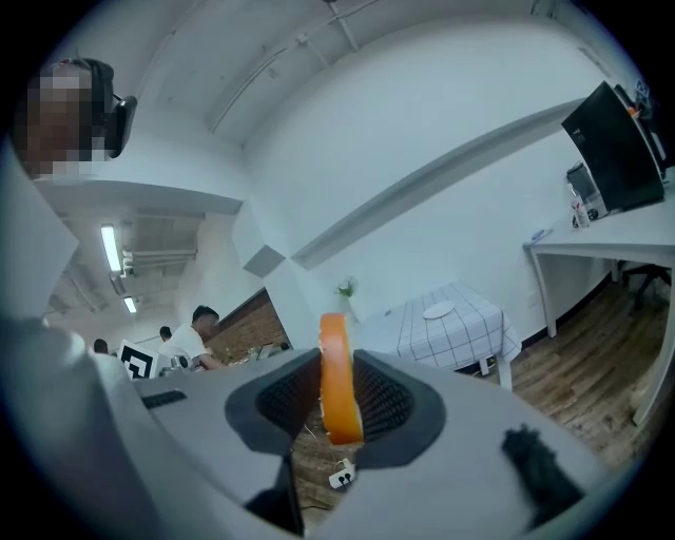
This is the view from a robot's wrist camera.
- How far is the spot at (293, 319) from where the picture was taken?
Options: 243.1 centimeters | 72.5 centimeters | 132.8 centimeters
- 132.8 centimeters
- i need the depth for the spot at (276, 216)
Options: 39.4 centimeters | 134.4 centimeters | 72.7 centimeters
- 134.4 centimeters
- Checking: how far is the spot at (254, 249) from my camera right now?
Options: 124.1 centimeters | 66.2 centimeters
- 124.1 centimeters
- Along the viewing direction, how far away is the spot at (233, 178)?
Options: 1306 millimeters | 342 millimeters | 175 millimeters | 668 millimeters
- 1306 millimeters
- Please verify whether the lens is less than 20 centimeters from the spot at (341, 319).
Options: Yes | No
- Yes
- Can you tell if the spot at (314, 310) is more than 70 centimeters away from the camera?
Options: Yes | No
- Yes
